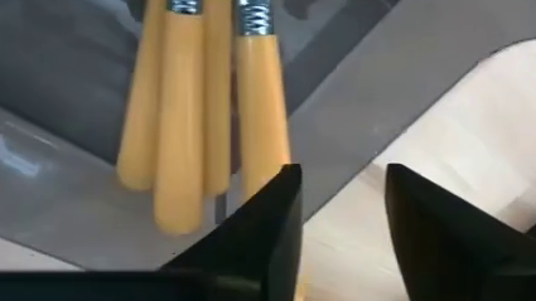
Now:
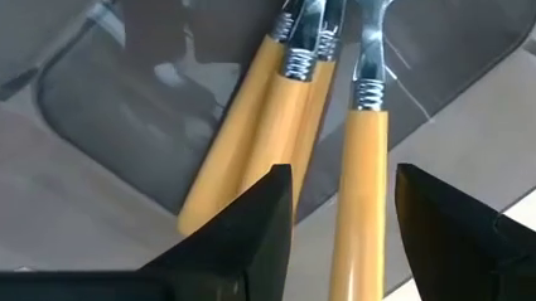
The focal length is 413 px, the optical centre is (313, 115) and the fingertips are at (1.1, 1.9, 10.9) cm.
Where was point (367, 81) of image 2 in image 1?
[253, 5]
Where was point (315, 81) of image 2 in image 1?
[209, 11]
